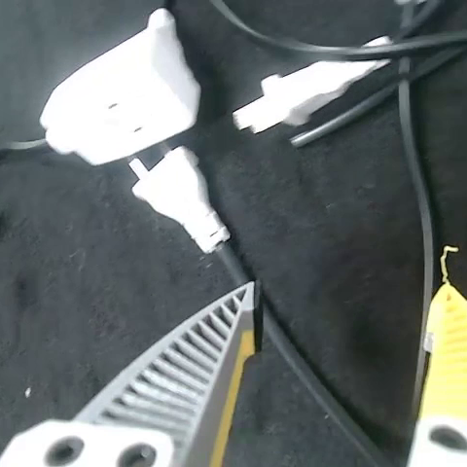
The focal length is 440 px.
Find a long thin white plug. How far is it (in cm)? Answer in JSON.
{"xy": [305, 88], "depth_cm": 14.7}
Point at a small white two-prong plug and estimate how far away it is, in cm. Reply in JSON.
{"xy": [179, 195], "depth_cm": 16.6}
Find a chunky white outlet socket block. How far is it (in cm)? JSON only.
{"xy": [121, 92], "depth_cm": 15.4}
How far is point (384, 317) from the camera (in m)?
0.142
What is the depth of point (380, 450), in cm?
13.5
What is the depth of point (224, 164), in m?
0.172
